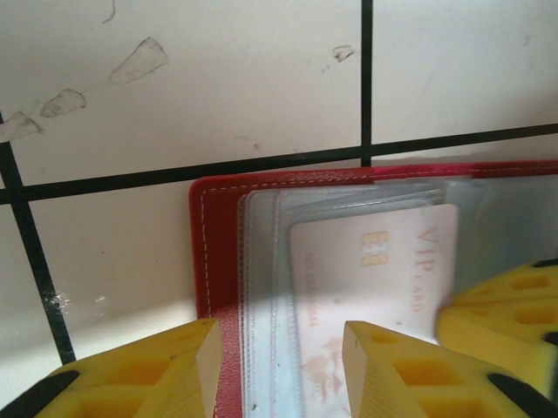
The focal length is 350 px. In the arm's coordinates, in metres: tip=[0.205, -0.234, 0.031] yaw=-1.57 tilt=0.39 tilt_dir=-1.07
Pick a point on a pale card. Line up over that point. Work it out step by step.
Pale card: pixel (375, 279)
Where the gripper would land: (263, 304)
Gap right in the image ≈ 0.038 m
Gap up in the image ≈ 0.004 m
Image right, in the arm's axes = (cos(yaw), sin(yaw)) = (cos(-1.57), sin(-1.57)) = (0.001, -1.000)
Image up, in the arm's axes = (-sin(yaw), cos(yaw)) = (1.000, 0.001)
Move = gap right × image right + gap up × image up = 0.038 × (0.001, -1.000) + 0.004 × (1.000, 0.001) = (0.004, -0.038) m
Target = tip + move = (0.205, -0.234) + (0.004, -0.038) = (0.209, -0.272) m
Length of the move = √(0.004² + (-0.038)²) = 0.038 m
Lined up to begin with (within 0.02 m)? 0.038 ≥ 0.02, so no
